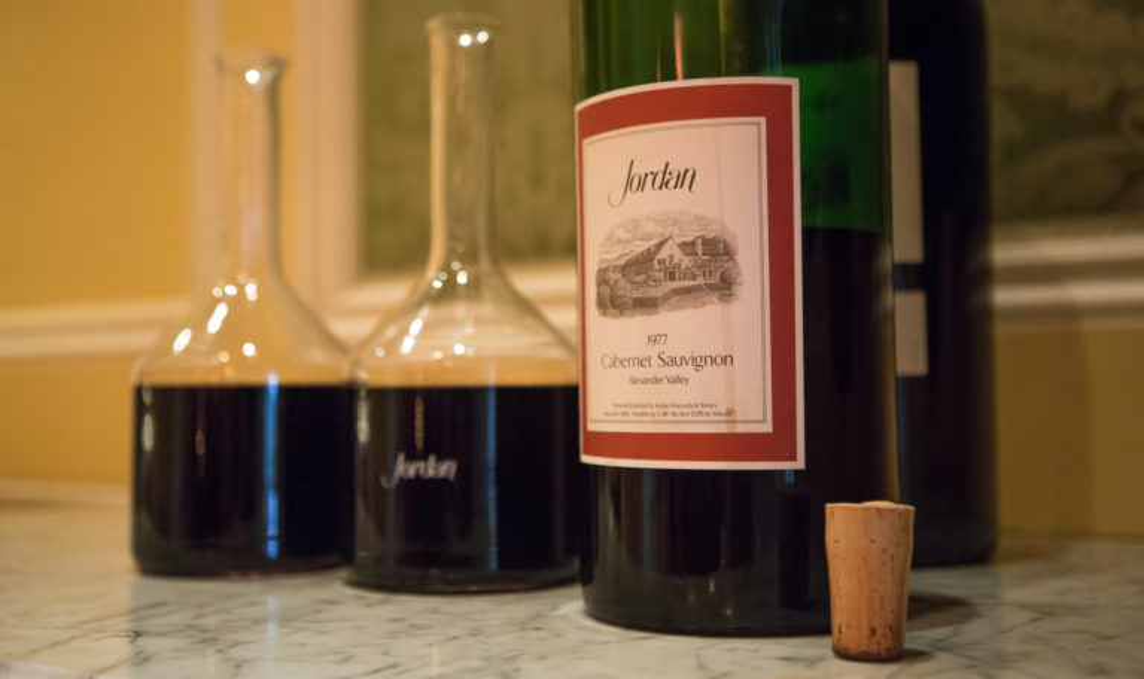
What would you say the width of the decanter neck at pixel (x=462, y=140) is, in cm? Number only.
2.6
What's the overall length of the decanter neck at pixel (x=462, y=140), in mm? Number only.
108
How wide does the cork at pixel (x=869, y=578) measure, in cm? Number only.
2.5
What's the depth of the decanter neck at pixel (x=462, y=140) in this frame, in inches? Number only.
31.2
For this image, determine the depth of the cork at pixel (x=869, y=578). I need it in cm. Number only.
58.1
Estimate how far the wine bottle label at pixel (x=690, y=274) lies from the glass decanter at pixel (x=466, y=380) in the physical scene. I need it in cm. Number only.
16.1
